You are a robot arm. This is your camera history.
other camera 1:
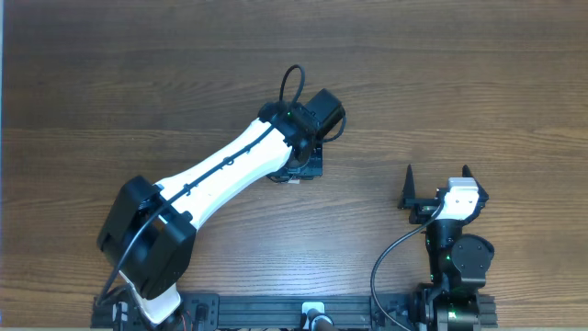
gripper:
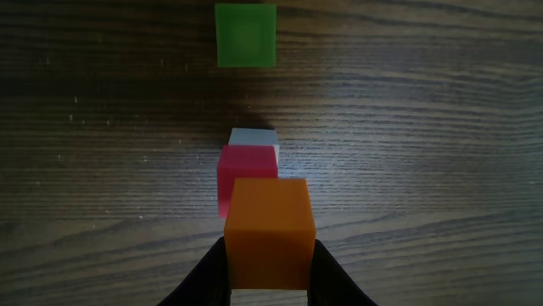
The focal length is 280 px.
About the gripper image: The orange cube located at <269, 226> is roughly 0.03 m across.
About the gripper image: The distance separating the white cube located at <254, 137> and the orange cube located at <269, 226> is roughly 0.08 m.
